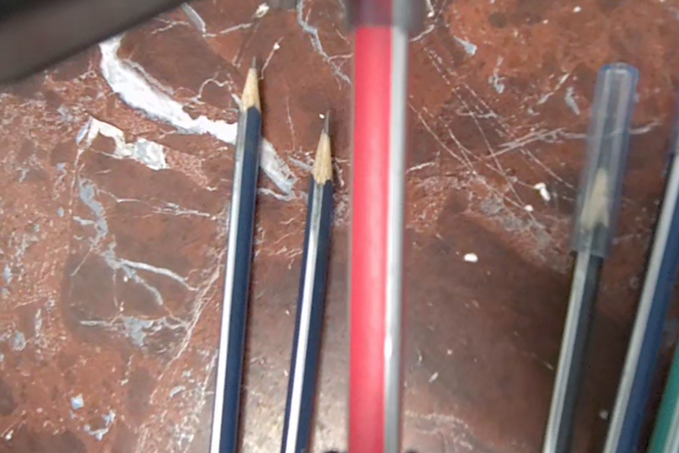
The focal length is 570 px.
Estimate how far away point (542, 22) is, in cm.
16.0
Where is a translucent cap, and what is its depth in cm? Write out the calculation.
Position in the image: (618, 78)
Edge pixels: (590, 252), (620, 63)
Apparent size = sqrt((620 - 590)^2 + (252 - 63)^2) = 191 px
Physical size: about 4.6 cm
Distance = focal length * physical size / apparent size = 570 * 4.6 / 191 = 13.7 cm
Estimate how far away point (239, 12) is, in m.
0.186
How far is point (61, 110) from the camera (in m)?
0.199
